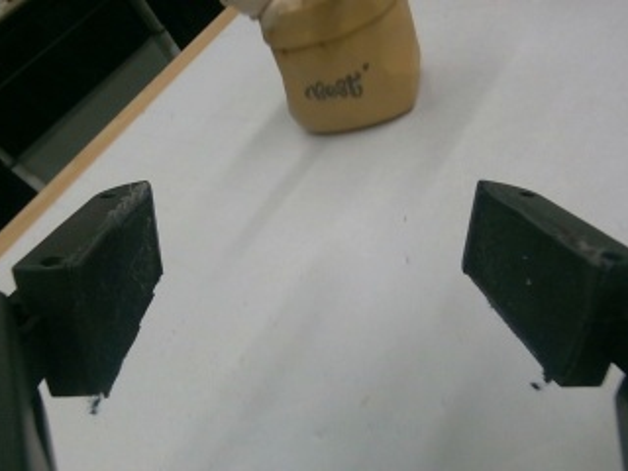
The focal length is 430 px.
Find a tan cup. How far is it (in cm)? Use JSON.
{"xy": [344, 42], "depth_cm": 20.7}
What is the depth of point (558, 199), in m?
0.171
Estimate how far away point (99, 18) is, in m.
1.512
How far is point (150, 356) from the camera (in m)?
0.214
